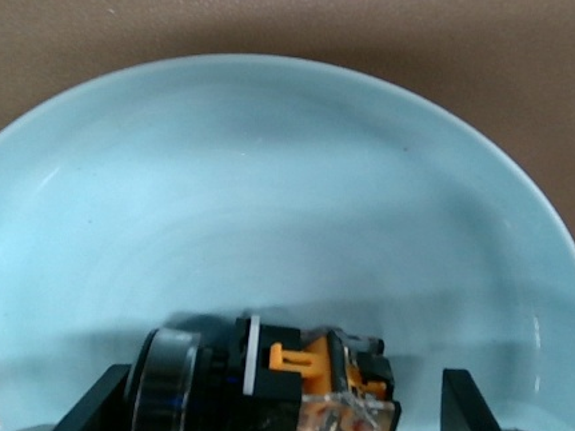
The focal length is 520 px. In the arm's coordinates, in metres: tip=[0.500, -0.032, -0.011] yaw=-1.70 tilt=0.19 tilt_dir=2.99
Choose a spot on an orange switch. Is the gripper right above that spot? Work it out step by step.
Orange switch: at (298, 390)
Going straight down, the gripper lands at: (294, 381)
Offset right in the picture ≈ 0.003 m
Offset up in the picture ≈ 0.022 m
Picture right, in the arm's axes = (cos(yaw), sin(yaw)) = (cos(-1.70), sin(-1.70)) = (-0.129, -0.992)
Picture up, in the arm's axes = (-sin(yaw), cos(yaw)) = (0.992, -0.129)
Move = offset right · picture right + offset up · picture up = 0.003 · (-0.129, -0.992) + 0.022 · (0.992, -0.129) = (0.021, -0.006) m
Goal = tip + move = (0.500, -0.032) + (0.021, -0.006) = (0.521, -0.038) m
Length of the move = √(0.021² + (-0.006)²) = 0.022 m
Lined up (within 0.02 m)? 0.022 ≥ 0.02, so no
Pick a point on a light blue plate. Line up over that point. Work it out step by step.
Light blue plate: at (260, 206)
Going straight down, the gripper lands at: (294, 381)
Offset right in the picture ≈ -0.007 m
Offset up in the picture ≈ 0.062 m
Picture right, in the arm's axes = (cos(yaw), sin(yaw)) = (cos(-1.70), sin(-1.70)) = (-0.129, -0.992)
Picture up, in the arm's axes = (-sin(yaw), cos(yaw)) = (0.992, -0.129)
Move = offset right · picture right + offset up · picture up = -0.007 · (-0.129, -0.992) + 0.062 · (0.992, -0.129) = (0.062, -0.001) m
Goal = tip + move = (0.500, -0.032) + (0.062, -0.001) = (0.562, -0.033) m
Length of the move = √(0.062² + (-0.001)²) = 0.062 m
Lined up already (within 0.02 m)? 0.062 ≥ 0.02, so no
